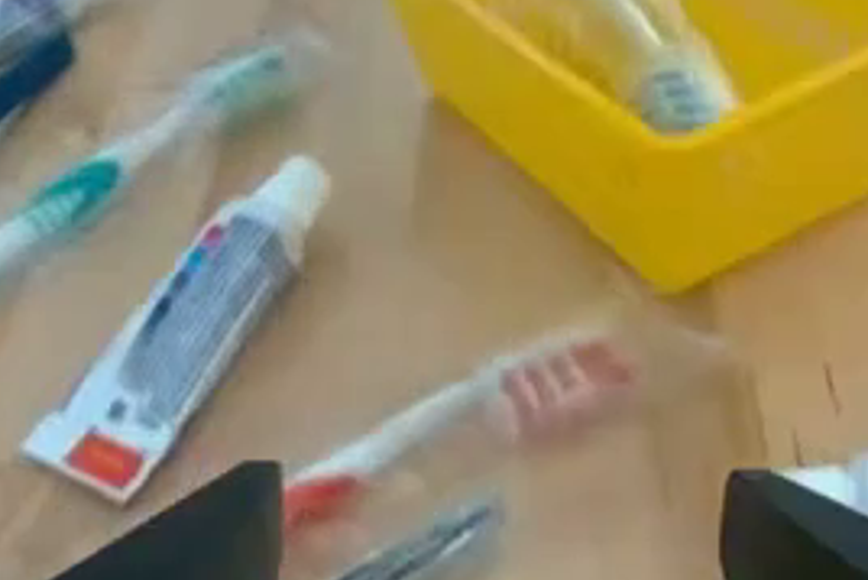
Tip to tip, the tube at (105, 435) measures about 0.103 m.
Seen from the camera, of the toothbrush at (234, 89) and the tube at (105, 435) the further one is the toothbrush.
